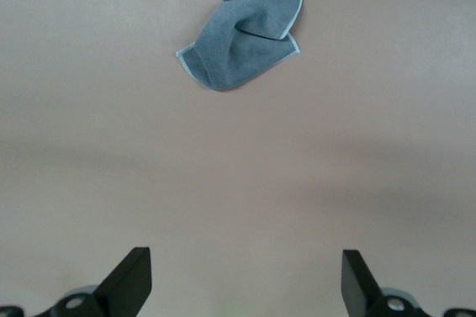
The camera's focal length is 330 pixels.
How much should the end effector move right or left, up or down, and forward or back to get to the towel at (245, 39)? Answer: In the end effector's own frame, reaching the towel at (245, 39) takes a move of 2.6 centimetres to the left, 17.4 centimetres up and 37.5 centimetres forward.
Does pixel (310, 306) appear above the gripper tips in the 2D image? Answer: No.
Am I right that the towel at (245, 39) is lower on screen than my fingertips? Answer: No.
